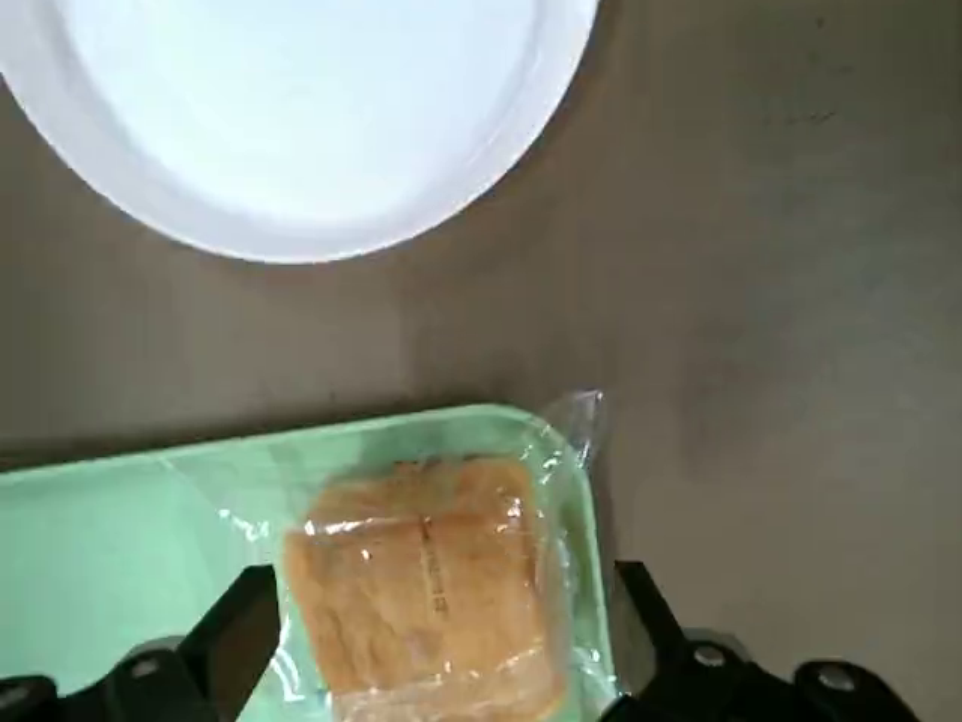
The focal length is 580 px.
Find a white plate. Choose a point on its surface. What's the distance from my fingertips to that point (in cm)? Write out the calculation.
Where the fingertips would meet: pixel (450, 567), depth ≈ 15.6 cm
White plate: pixel (281, 131), depth ≈ 19.0 cm
Ahead = object depth − fingertip depth = 19.0 − 15.6 = 3.4 cm
Right of the fingertips ≈ -5.7 cm
Down from the fingertips ≈ -13.1 cm
Straight-line distance = √(ahead² + right² + down²) = √(3.4² + (-5.7)² + (-13.1)²) = 14.7 cm
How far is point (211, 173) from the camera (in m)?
0.192
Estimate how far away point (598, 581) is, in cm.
20.6
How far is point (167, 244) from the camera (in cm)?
20.1
